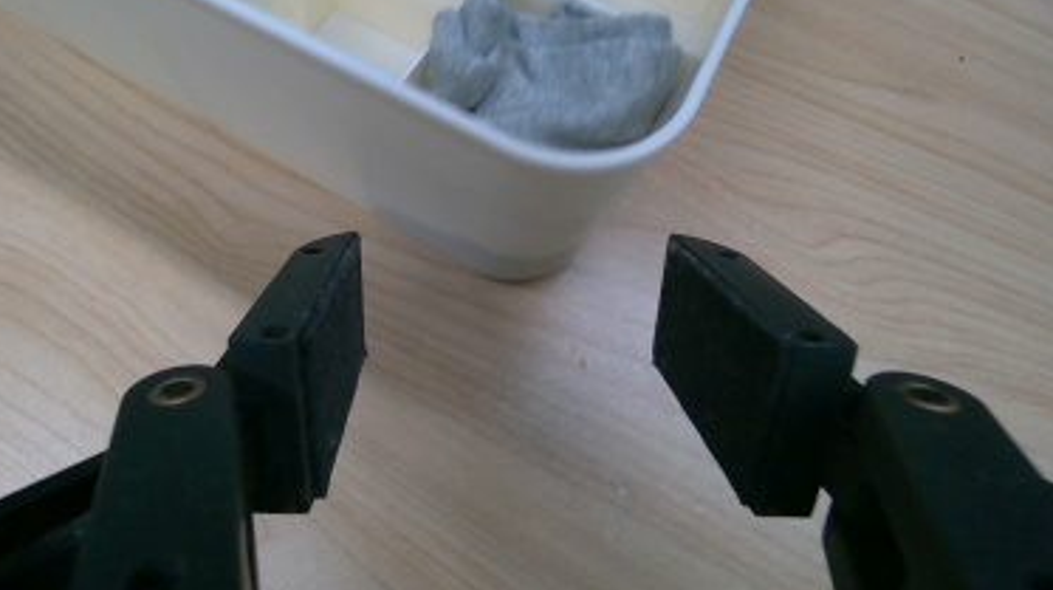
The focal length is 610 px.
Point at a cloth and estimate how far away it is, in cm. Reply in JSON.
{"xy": [557, 60], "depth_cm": 15.5}
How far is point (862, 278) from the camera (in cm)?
18.5
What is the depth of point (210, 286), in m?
0.173
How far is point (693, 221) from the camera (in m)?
0.188
